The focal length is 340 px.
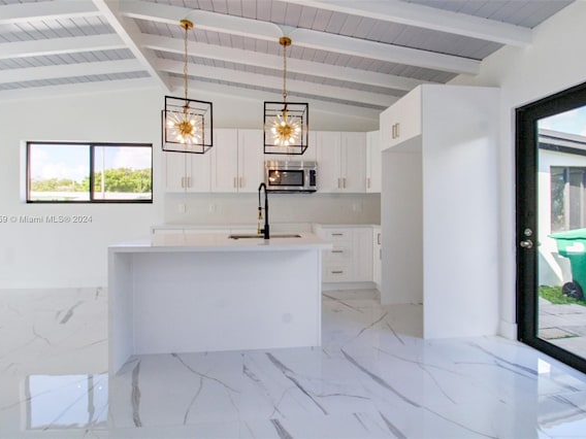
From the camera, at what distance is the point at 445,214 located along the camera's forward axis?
298 cm

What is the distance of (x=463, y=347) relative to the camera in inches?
110

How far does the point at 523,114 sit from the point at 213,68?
340cm

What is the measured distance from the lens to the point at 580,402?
201 cm

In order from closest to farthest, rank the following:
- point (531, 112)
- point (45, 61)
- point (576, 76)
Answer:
point (576, 76) < point (531, 112) < point (45, 61)

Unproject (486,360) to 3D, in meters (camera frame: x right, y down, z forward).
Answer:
(1.45, 1.06, 2.56)

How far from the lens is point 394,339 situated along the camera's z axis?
295 centimetres

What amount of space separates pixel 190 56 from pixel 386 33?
2.26 metres

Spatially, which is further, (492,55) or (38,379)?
(492,55)

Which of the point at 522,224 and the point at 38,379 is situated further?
the point at 522,224

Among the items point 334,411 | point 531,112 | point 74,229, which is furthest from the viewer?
point 74,229

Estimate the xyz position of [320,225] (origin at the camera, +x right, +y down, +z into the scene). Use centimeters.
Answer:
(37, 8, 463)

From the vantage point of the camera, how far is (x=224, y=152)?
458cm

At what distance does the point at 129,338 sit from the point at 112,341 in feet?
0.92

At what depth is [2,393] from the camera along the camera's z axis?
2.06 m

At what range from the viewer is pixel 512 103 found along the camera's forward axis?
2907 millimetres

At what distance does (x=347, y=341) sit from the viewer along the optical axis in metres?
2.90

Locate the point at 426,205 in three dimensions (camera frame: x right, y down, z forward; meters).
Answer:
(1.16, -0.12, 2.96)

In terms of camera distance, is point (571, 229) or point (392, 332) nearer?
point (571, 229)

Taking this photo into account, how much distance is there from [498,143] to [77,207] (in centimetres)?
519

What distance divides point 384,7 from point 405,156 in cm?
184

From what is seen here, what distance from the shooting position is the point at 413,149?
386 centimetres

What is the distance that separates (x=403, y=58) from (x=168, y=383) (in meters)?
3.36
